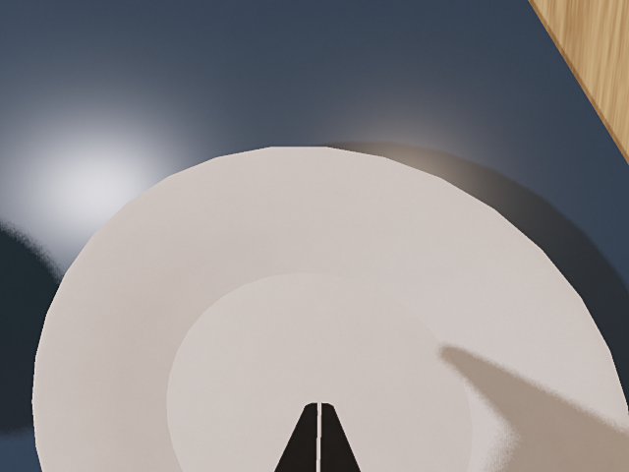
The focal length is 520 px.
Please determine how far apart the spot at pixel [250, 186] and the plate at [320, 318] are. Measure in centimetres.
roughly 5.1 centimetres
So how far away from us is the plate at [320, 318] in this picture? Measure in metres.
It's 0.173 metres away.
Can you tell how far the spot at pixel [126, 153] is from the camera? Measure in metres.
0.182 metres, roughly.
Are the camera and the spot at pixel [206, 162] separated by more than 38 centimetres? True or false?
False.
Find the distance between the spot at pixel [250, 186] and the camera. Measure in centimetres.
About 15.6 centimetres.
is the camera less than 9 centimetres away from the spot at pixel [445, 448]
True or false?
False.
